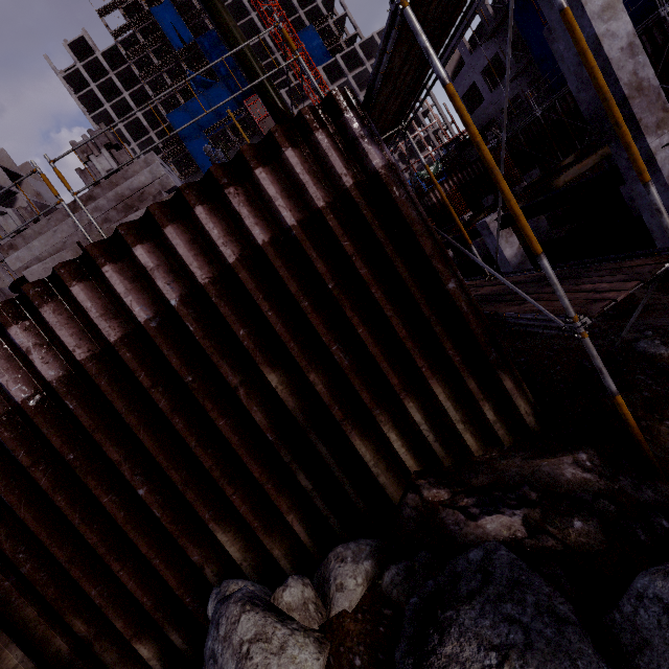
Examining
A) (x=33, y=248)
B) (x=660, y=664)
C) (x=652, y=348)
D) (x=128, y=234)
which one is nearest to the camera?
(x=660, y=664)

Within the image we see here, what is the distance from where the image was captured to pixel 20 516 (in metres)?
4.78

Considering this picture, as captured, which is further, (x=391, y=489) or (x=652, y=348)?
(x=652, y=348)

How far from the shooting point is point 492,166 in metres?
3.57

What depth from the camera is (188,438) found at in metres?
4.91

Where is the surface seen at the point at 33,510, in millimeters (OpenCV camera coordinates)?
(-4348, 2548, 4840)

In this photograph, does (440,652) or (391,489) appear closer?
(440,652)

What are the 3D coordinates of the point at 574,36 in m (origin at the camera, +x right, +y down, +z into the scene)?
(2.55, -3.17, 3.56)

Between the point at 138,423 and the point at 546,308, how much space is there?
19.6 ft

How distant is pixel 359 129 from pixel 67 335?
16.4 ft

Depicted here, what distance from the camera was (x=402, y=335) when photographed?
16.7 feet

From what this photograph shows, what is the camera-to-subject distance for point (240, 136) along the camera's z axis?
58.9 meters

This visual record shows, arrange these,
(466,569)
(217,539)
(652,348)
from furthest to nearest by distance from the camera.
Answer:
(652,348), (217,539), (466,569)

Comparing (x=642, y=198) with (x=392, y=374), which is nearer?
(x=392, y=374)

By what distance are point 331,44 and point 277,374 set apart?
81586 mm

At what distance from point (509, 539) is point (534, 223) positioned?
16023 millimetres

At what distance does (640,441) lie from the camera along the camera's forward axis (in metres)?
4.05

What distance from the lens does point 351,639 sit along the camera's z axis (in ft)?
11.7

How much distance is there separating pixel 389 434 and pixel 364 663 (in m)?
2.60

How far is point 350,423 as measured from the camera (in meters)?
5.16

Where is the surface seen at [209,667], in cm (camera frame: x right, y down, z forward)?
(-128, 342, 344)

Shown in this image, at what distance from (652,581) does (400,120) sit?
7908 mm

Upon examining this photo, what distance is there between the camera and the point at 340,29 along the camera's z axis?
62625mm
